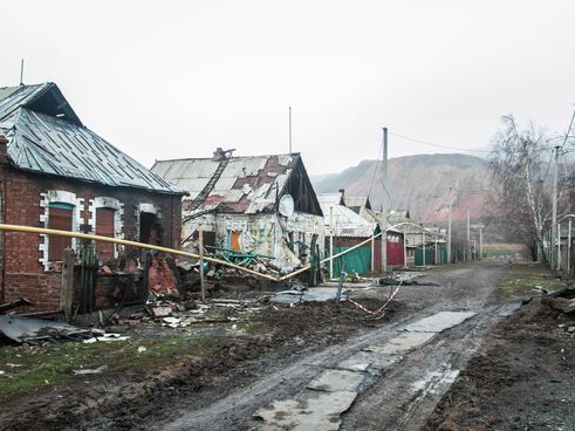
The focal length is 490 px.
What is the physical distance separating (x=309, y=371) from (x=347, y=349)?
1.57 m

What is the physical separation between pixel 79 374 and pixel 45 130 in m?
13.7

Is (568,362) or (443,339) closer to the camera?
(568,362)

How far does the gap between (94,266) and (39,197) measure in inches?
241

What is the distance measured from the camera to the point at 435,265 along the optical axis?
46453mm

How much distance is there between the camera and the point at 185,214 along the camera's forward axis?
26.7 metres

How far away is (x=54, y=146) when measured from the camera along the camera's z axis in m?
16.4

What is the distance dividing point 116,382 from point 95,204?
11.9 m

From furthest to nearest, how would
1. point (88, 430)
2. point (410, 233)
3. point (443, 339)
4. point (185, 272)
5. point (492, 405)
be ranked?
1. point (410, 233)
2. point (185, 272)
3. point (443, 339)
4. point (492, 405)
5. point (88, 430)

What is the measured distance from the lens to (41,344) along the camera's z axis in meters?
7.76

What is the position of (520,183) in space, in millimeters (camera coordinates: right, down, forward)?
(20658, -2853, 43450)

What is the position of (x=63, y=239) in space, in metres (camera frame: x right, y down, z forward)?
(-7.26, 0.78, 15.62)

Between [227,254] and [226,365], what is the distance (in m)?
13.1

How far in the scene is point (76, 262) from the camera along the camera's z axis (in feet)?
31.0

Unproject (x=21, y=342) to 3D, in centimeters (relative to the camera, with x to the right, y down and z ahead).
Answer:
(-426, 204, 770)

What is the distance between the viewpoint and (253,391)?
5720mm

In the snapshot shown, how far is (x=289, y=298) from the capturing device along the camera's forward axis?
573 inches

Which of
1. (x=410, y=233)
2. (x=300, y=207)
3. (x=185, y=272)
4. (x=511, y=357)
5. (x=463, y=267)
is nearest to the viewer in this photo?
(x=511, y=357)

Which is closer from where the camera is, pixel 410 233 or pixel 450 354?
pixel 450 354

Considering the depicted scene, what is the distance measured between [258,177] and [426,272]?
13174 millimetres

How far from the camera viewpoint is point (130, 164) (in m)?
20.3

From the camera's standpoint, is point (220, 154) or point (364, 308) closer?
point (364, 308)

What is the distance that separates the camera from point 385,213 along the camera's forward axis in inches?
1049
